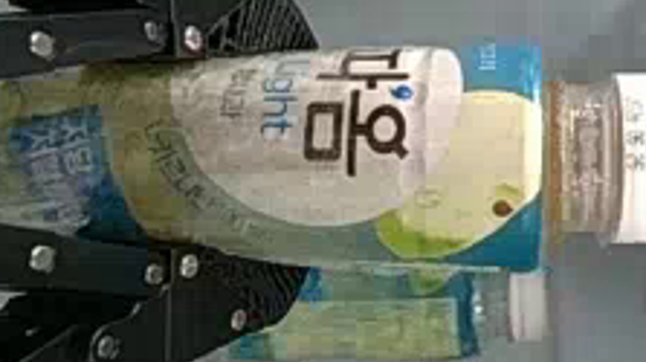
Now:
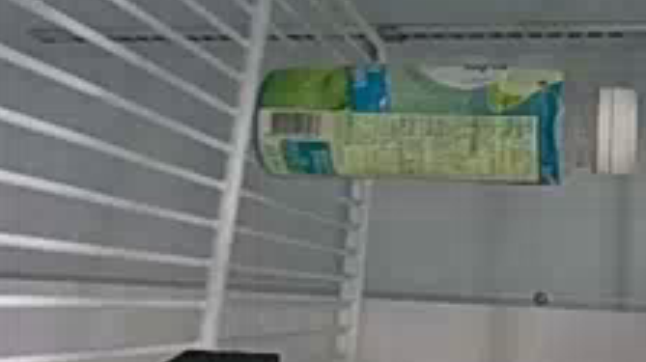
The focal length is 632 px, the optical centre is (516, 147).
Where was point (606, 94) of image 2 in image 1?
[516, 278]
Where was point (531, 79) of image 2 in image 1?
[450, 263]
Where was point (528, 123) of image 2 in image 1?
[448, 303]
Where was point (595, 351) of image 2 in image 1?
out of view
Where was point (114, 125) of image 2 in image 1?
hidden
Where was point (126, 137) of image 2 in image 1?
hidden
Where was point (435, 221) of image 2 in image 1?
out of view
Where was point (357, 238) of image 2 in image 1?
out of view
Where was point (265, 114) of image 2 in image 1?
hidden
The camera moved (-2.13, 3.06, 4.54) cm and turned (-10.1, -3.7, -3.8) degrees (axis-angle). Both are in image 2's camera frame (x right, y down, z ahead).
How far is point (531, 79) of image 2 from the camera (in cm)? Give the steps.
Match in image 1: (450, 263)
Lens distortion: small
Without the rotation = (450, 263) rotated by (10.1, 3.7, 3.8) degrees = (488, 147)
Parallax in y = 147 − 79 = 68 px
Pixels from centre = 147 − 147 = 0 px
Depth = (focal length × move down − pixels from centre × move ahead) / parallax = (632 × 3.06 − 0 × 4.54) / 68 = (1933.92 − 0) / 68 = 1933.92 / 68 = 28.4 cm
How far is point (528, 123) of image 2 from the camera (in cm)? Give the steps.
Match in image 1: (448, 303)
Lens distortion: small
Without the rotation = (448, 303) rotated by (10.1, 3.7, 3.8) degrees = (484, 185)
Parallax in y = 185 − 123 = 62 px
Pixels from centre = 185 − 147 = 38 px
Depth = (focal length × move down − pixels from centre × move ahead) / parallax = (632 × 3.06 − 38 × 4.54) / 62 = (1933.92 − 172.52) / 62 = 1761.4 / 62 = 28.4 cm
